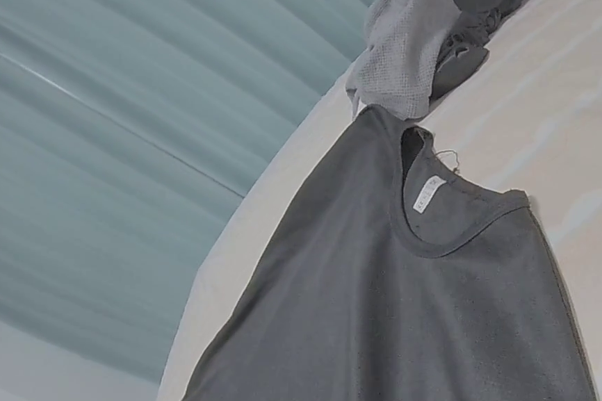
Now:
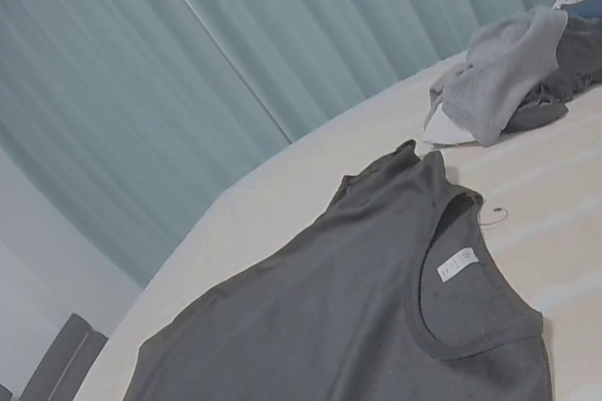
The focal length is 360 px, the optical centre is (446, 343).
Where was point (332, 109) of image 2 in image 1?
[270, 151]
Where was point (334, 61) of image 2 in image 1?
[253, 105]
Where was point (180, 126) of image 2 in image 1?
[135, 225]
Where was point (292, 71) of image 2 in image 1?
[217, 131]
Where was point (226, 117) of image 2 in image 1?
[174, 198]
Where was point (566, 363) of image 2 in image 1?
[588, 314]
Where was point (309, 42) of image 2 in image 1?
[222, 97]
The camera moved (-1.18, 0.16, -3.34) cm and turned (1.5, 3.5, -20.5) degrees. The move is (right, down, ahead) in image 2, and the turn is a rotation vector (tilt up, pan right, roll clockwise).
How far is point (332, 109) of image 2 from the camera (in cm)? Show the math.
Same point in image 1: (270, 151)
Lens distortion: too large to triangulate
Depth ≈ 141.1 cm
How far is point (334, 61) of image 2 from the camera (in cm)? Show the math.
Same point in image 1: (253, 105)
Lens distortion: too large to triangulate
Depth ≈ 124.9 cm
